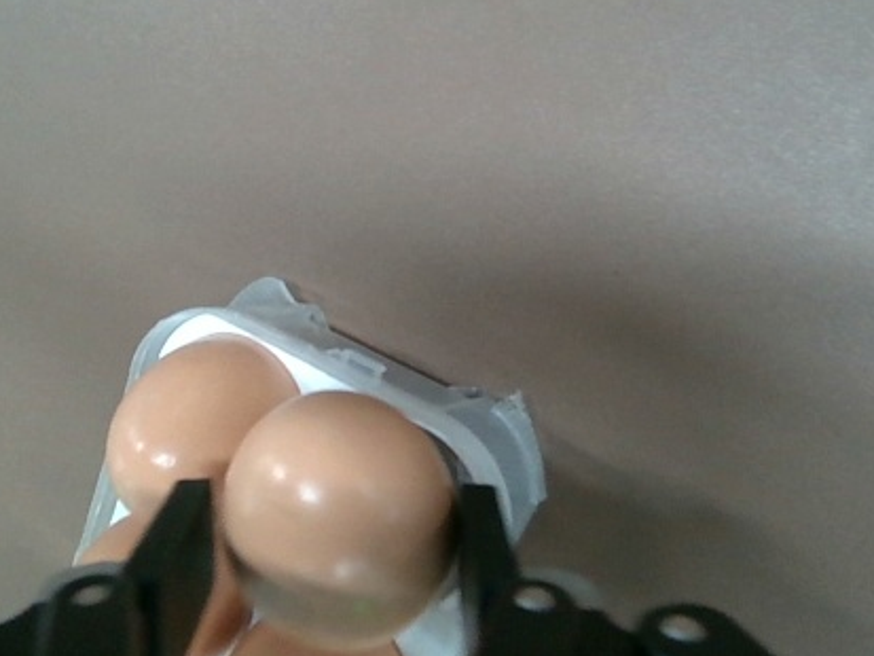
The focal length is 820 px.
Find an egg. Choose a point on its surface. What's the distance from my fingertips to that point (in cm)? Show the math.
Where the fingertips would meet: pixel (338, 527), depth ≈ 16.4 cm
Egg: pixel (337, 492), depth ≈ 13.1 cm
Ahead = object depth - fingertip depth = 13.1 - 16.4 = -3.3 cm
Right of the fingertips ≈ 0.2 cm
Down from the fingertips ≈ -1.8 cm
Distance = √(ahead² + right² + down²) = √((-3.3)² + 0.2² + (-1.8)²) = 3.8 cm
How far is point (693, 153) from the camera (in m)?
0.18
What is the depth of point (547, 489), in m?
0.20
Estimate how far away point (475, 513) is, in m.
0.14
